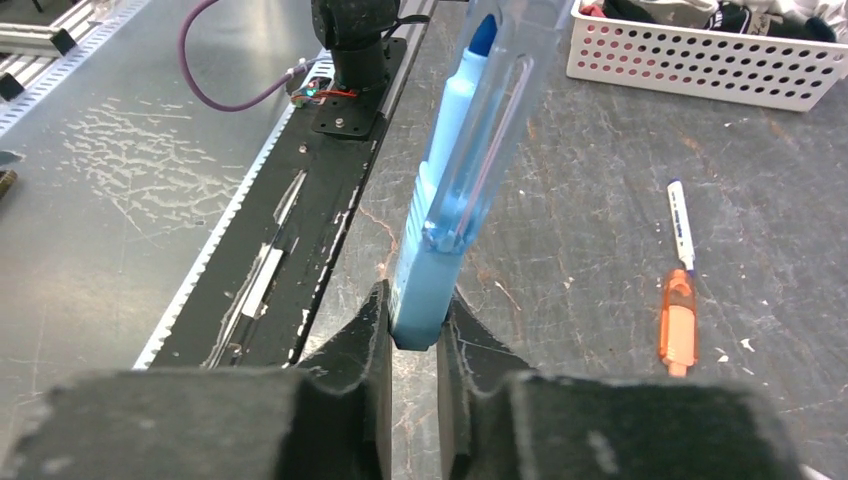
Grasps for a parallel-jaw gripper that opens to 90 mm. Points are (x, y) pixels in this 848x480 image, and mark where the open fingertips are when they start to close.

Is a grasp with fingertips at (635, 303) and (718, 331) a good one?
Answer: Yes

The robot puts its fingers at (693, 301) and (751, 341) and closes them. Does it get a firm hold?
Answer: No

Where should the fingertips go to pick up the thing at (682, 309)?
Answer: [[646, 307], [706, 326]]

